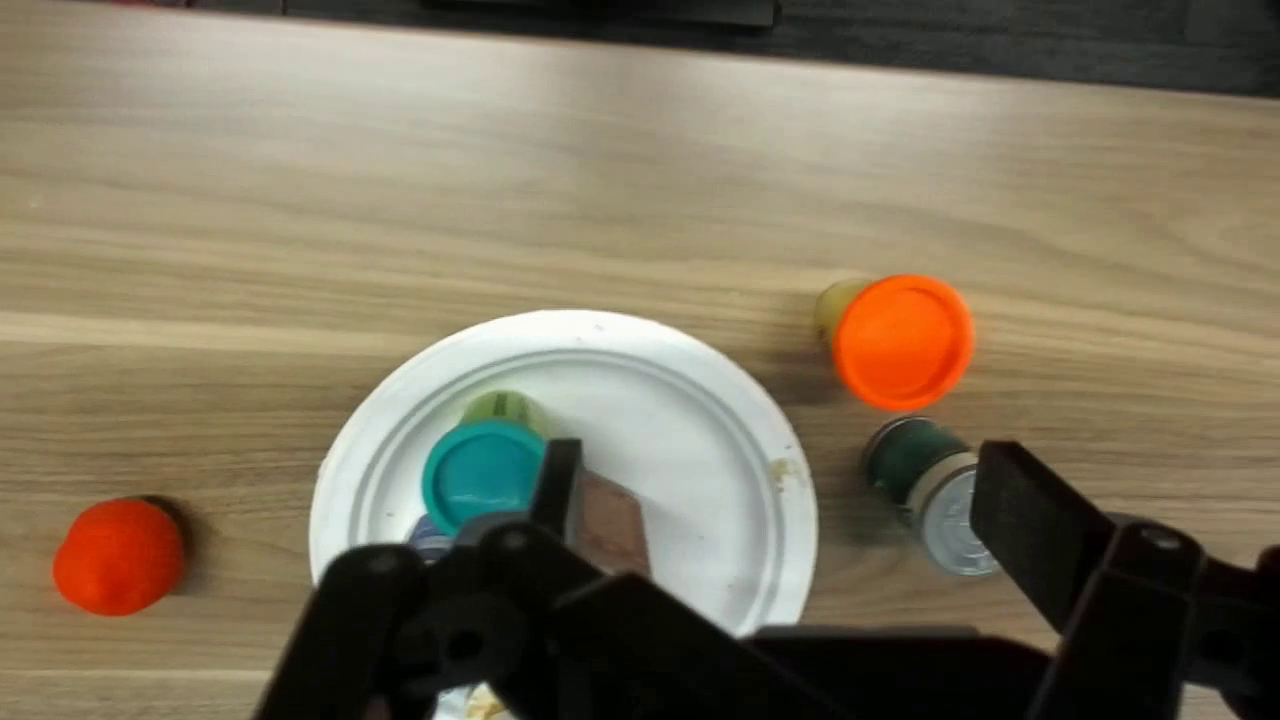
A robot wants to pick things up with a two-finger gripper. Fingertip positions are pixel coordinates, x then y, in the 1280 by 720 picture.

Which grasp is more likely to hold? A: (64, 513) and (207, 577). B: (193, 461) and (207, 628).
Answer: A

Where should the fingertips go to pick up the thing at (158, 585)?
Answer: [[76, 484], [199, 599]]

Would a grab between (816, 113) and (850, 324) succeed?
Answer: No

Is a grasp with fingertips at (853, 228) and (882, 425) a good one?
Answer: Yes

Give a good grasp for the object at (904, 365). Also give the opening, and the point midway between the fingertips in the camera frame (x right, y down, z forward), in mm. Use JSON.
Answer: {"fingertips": [[830, 407], [918, 247]], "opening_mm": 73, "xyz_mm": [94, -14, 300]}

